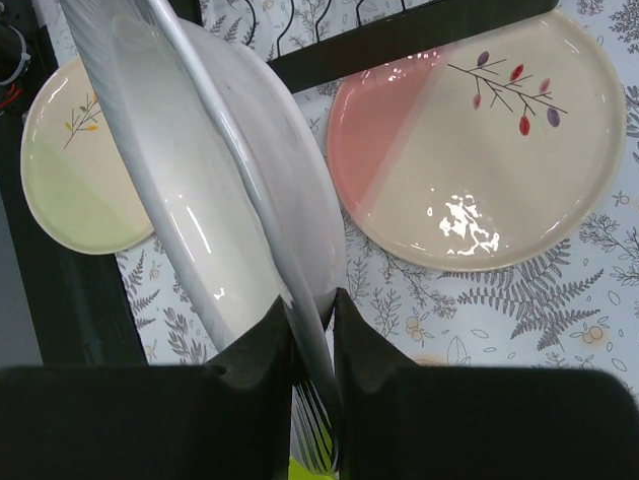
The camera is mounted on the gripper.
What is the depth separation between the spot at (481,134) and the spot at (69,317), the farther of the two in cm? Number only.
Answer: 10.8
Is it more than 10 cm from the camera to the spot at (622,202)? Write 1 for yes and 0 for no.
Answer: 1
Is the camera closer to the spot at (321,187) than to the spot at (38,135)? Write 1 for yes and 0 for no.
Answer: 1
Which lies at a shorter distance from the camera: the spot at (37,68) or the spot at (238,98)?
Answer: spot at (238,98)
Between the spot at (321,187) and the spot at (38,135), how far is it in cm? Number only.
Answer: 42.6
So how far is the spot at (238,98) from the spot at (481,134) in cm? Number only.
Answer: 24.0
